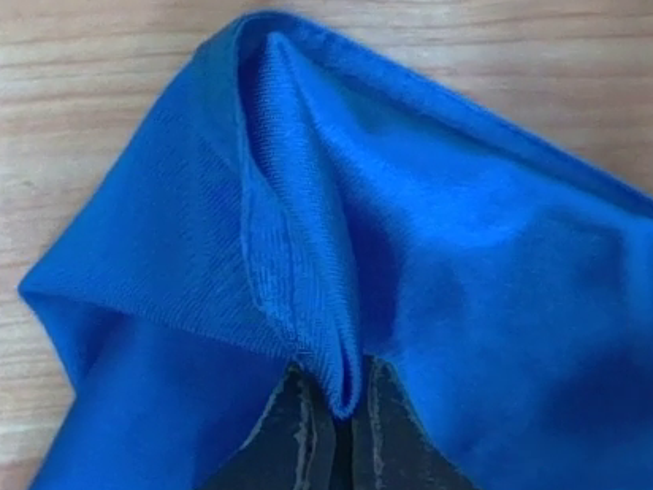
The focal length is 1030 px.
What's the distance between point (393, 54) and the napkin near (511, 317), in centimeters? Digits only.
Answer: 5.3
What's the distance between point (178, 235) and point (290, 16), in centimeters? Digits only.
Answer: 4.1
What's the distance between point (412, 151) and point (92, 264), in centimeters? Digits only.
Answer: 5.7
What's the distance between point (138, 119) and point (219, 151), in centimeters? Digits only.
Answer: 1.7
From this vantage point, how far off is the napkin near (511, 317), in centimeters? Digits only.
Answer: 19.0
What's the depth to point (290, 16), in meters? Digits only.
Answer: 0.172
